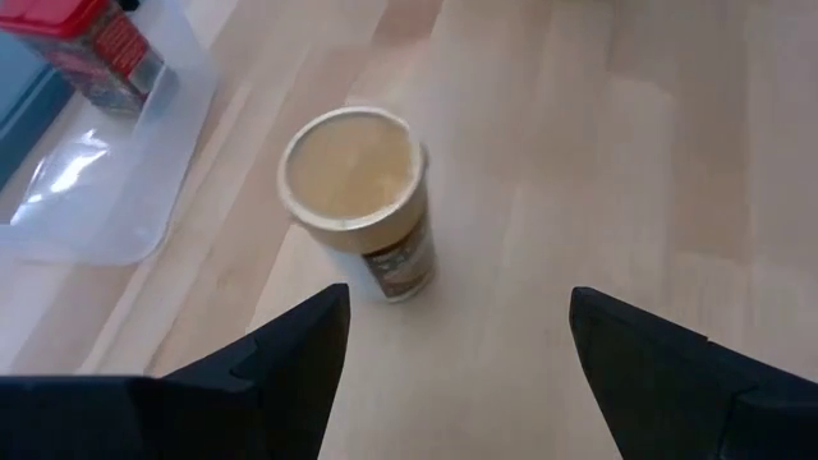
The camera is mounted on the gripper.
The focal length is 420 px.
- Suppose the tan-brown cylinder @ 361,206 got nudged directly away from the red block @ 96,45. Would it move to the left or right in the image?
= right
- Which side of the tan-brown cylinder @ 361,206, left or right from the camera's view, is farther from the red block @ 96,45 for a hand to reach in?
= right
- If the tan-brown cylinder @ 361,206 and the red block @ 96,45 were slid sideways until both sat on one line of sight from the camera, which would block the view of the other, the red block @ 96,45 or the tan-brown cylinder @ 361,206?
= the tan-brown cylinder
